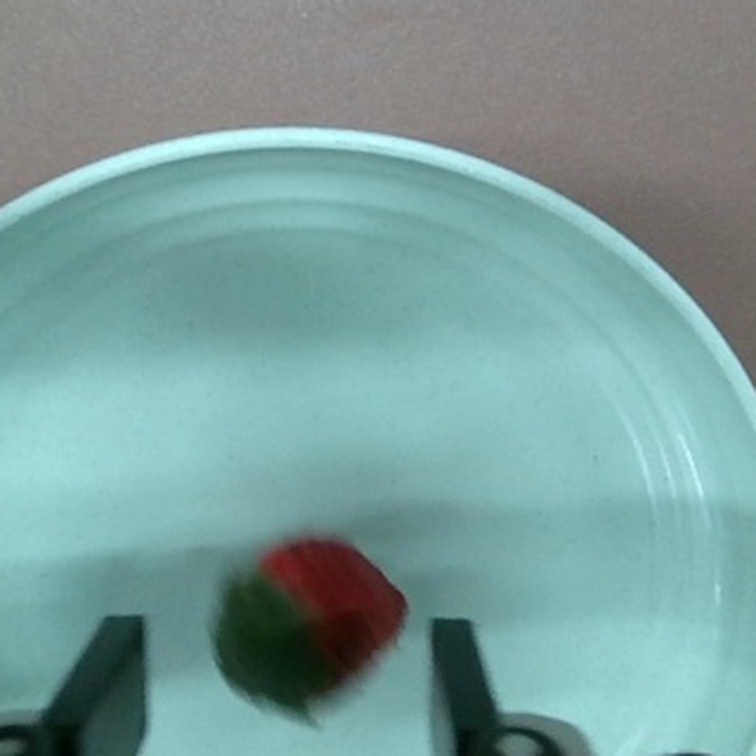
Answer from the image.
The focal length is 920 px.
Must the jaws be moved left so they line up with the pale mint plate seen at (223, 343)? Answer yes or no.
Yes.
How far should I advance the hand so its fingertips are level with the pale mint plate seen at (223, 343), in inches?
Approx. 0.9 inches.
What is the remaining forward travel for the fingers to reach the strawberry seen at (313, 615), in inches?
0.4 inches.
